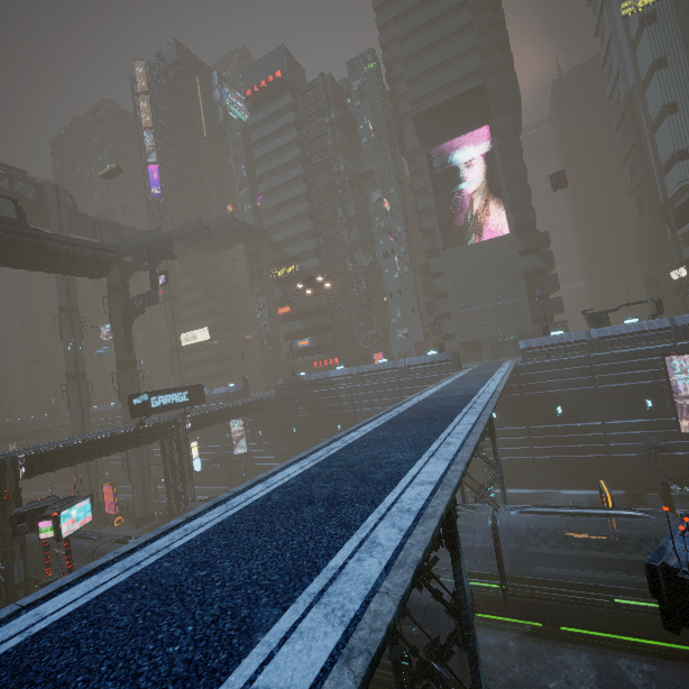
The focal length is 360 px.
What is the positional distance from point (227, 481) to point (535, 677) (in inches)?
1738

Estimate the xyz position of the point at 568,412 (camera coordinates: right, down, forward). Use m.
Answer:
(20.48, 6.16, 32.67)

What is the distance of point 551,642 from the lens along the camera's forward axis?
18393mm

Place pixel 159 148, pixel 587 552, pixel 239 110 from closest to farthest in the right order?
1. pixel 587 552
2. pixel 159 148
3. pixel 239 110

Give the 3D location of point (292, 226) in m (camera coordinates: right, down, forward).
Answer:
(-8.41, -19.20, 57.82)

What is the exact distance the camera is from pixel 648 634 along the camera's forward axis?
16.6 m

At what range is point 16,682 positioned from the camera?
11.2ft

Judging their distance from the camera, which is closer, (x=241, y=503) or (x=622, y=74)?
(x=241, y=503)

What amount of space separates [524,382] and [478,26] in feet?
161

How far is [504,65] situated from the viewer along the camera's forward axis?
154ft

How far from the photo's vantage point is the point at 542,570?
727 inches

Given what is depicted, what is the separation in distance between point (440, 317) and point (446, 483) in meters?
47.5

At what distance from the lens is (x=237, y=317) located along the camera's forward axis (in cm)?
7440

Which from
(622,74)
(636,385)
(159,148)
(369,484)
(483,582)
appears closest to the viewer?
(369,484)

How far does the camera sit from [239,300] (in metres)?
76.7

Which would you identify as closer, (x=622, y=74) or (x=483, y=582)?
(x=483, y=582)

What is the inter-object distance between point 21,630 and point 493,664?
21349mm

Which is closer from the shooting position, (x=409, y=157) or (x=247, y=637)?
(x=247, y=637)

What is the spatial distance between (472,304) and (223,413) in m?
33.9

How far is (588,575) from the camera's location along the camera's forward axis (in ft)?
57.6

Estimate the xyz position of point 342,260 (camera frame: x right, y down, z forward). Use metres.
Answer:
(-0.25, -13.34, 56.76)

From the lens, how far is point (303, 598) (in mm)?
3918

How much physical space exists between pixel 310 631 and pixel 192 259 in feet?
250
